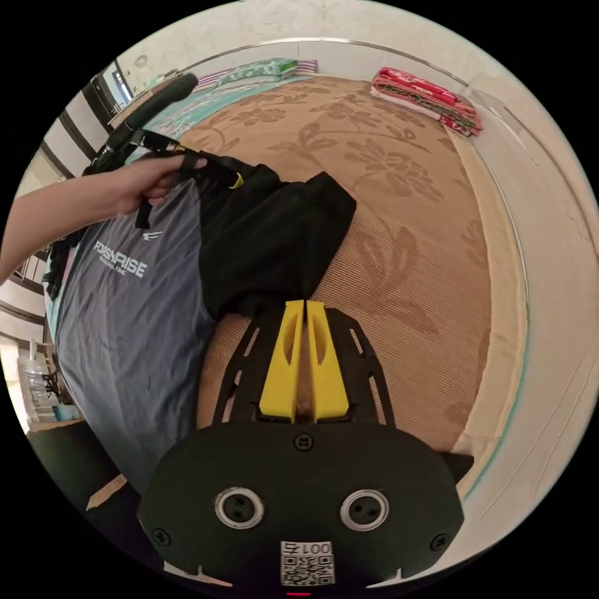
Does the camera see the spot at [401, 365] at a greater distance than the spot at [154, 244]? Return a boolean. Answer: false
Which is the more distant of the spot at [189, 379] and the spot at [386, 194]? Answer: the spot at [386, 194]
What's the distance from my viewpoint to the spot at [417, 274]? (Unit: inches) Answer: around 8.0 inches
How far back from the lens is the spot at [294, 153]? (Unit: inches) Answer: around 10.5 inches
